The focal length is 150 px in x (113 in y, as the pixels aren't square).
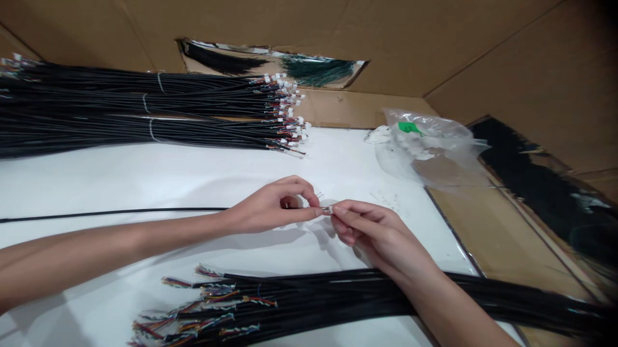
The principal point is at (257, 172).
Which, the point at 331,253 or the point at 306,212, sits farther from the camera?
the point at 331,253

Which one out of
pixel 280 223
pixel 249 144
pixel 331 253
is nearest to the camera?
pixel 280 223

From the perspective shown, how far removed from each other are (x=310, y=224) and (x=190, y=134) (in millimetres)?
263

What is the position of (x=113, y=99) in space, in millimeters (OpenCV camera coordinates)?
(-260, -176, 275)

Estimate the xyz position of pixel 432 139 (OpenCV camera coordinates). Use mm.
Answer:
(375, -96, 326)

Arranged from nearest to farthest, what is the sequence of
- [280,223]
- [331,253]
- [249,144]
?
[280,223] < [331,253] < [249,144]

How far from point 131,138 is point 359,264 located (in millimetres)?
410

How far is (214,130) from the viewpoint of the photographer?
0.822 ft

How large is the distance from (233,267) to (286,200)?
127 millimetres

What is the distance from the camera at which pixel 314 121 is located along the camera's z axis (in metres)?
0.34

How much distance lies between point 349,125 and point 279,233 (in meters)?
0.33

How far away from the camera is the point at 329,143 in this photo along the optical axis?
31.4cm

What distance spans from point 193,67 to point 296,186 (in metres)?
0.47

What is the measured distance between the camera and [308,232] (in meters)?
0.22

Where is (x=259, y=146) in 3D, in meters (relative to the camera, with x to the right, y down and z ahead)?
(0.004, -0.064, 0.272)

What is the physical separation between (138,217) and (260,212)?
16.6cm

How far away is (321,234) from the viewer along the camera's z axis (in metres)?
0.22

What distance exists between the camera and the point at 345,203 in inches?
7.45

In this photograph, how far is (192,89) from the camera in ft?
0.99

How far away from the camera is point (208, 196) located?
228 millimetres

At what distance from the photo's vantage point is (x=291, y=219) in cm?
16.4
